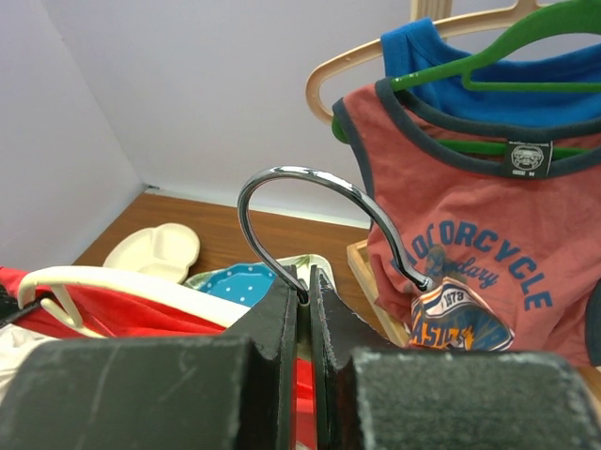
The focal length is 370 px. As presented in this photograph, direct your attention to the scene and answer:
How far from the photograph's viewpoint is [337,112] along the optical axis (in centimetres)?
38.9

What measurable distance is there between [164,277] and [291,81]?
46.1 cm

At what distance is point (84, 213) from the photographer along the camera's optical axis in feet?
2.976

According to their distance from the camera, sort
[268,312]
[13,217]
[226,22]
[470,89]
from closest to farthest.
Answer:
[268,312] → [470,89] → [226,22] → [13,217]

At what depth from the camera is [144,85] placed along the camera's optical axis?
800 mm

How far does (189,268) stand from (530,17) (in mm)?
710

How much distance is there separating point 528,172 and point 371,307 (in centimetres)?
39.2

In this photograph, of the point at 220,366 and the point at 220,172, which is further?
the point at 220,172

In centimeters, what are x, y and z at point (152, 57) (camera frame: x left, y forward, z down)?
(31.5, 74.1, -35.1)

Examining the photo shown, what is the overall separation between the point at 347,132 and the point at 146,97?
616 mm

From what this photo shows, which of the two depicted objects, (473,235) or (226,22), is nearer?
(473,235)

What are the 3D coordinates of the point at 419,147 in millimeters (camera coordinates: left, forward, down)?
(-115, 380, -86)

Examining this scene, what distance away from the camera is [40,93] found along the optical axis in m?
0.759

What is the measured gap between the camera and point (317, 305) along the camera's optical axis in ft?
0.335

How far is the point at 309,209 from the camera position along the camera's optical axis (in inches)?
34.42

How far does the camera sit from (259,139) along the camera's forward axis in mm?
795

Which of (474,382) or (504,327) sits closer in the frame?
(474,382)

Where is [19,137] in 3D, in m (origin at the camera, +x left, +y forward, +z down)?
(0.583, 0.736, -0.189)

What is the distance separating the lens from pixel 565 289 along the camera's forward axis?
0.366 metres

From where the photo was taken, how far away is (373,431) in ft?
0.100

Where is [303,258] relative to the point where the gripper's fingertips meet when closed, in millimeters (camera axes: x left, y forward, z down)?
(7, 611, 39)

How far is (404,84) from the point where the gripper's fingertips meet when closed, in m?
0.269

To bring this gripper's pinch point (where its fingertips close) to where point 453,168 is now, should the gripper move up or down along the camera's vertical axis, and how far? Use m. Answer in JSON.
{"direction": "up", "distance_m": 0.083}

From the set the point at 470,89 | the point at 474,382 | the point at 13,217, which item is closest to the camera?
the point at 474,382

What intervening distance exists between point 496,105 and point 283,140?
0.478 metres

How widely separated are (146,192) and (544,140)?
96.5 centimetres

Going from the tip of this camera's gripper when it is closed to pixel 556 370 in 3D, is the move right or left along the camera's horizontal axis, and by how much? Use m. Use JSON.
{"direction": "right", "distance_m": 0.023}
